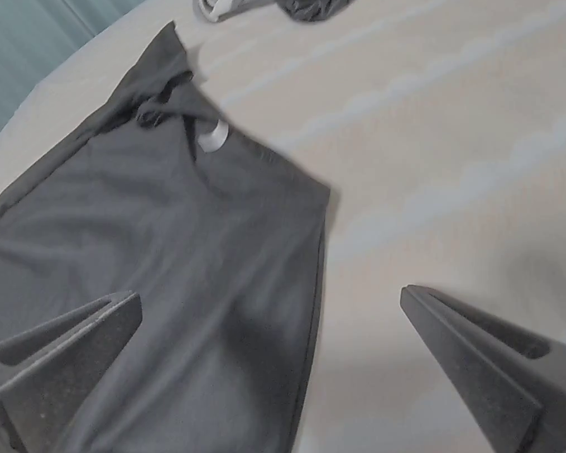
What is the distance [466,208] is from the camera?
4.44 inches

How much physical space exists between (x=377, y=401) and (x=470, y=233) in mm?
72

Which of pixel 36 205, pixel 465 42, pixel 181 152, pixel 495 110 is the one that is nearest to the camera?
pixel 495 110

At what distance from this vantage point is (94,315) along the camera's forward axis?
7.6 cm

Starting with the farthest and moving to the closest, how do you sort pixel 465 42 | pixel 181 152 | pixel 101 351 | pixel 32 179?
pixel 32 179, pixel 181 152, pixel 465 42, pixel 101 351

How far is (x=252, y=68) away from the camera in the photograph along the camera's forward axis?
228mm

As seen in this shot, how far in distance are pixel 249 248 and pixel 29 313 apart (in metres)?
0.21

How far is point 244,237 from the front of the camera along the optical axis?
0.500 ft

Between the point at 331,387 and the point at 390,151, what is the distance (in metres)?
0.11

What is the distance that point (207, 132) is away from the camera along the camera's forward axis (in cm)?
20.0

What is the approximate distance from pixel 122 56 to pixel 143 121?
1.218 ft

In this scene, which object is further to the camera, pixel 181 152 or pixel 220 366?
pixel 181 152

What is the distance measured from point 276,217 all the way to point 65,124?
1.532 ft

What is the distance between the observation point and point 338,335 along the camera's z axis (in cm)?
11.5

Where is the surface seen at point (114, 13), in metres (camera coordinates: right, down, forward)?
(-0.913, -1.089, 1.101)

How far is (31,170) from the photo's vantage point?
1.097 ft

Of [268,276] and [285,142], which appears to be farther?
[285,142]

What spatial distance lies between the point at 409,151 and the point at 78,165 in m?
0.33

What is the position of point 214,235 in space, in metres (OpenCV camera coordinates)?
(-0.038, 0.006, 0.160)

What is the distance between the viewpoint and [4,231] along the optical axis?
297mm

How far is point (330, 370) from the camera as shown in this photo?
0.361ft

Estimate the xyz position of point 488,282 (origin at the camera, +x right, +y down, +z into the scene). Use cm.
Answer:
(7.7, 2.5, 9.9)

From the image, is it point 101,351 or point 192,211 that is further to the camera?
point 192,211
